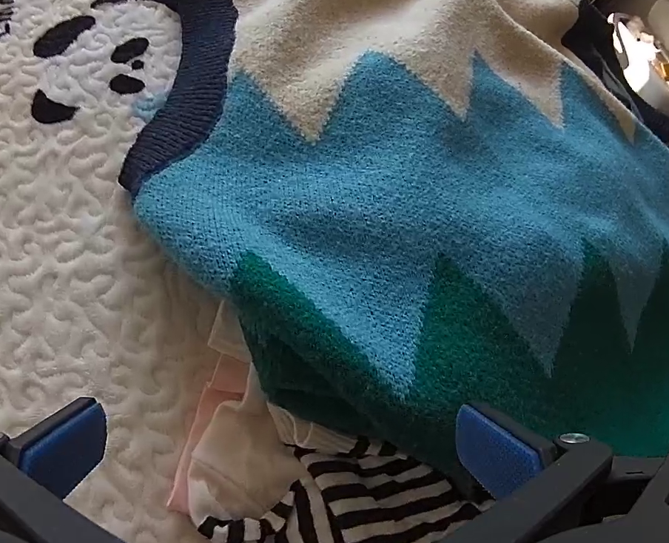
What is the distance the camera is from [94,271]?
26.3 centimetres

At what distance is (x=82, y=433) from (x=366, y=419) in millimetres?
119

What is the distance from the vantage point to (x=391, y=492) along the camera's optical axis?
0.225m

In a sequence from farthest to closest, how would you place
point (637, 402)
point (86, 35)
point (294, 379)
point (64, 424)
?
point (86, 35), point (637, 402), point (294, 379), point (64, 424)

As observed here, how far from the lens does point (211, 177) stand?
0.263 meters

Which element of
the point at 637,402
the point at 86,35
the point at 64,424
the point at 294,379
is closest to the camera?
the point at 64,424

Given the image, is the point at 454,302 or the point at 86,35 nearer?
the point at 454,302

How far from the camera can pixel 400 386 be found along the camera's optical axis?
19.6cm

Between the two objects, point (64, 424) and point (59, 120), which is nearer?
point (64, 424)

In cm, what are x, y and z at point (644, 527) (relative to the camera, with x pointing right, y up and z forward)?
(4.6, -3.7, 6.5)

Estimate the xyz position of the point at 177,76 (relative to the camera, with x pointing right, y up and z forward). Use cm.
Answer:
(-9.6, 12.2, 32.1)

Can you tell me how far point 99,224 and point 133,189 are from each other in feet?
0.107

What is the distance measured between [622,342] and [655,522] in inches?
9.15

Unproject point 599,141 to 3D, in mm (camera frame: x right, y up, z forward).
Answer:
(170, 82, 320)

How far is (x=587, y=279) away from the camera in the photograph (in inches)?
9.88

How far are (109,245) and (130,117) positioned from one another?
0.091 m

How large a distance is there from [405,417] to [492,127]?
18.5 cm

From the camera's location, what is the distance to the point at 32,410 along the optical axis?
226mm

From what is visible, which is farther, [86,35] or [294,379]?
[86,35]

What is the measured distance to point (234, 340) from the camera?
0.825 feet

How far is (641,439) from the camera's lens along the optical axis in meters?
0.251

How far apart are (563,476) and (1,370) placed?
247mm

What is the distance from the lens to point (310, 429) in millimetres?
218
